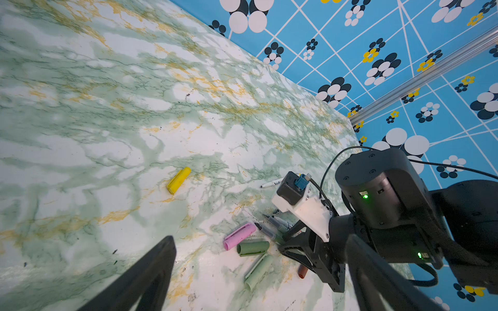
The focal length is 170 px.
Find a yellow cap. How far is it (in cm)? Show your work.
Pixel: (178, 179)
Edge pixels: (169, 191), (188, 167)
Size in pixels = sqrt((188 - 169)**2 + (191 - 167)**2) = 31 px
True size ~ 4.1 cm
Distance from the camera = focal length * true size / size in pixels = 170 * 4.1 / 31 = 22.5 cm
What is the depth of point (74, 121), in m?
0.211
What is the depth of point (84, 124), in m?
0.216
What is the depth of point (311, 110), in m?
0.651
